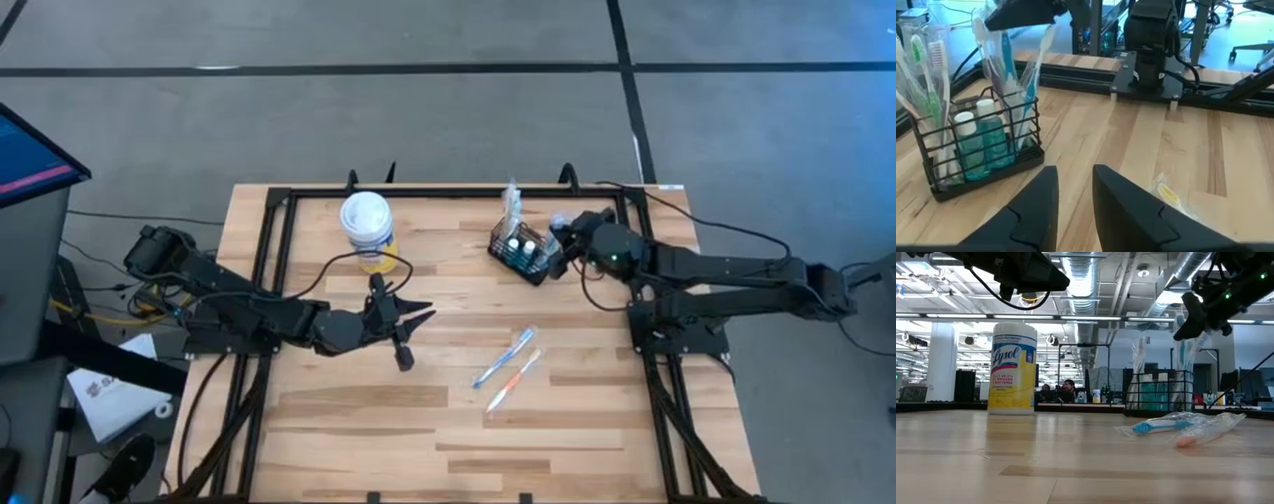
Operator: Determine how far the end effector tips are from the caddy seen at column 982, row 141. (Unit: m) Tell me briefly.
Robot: Distance is 0.299 m.
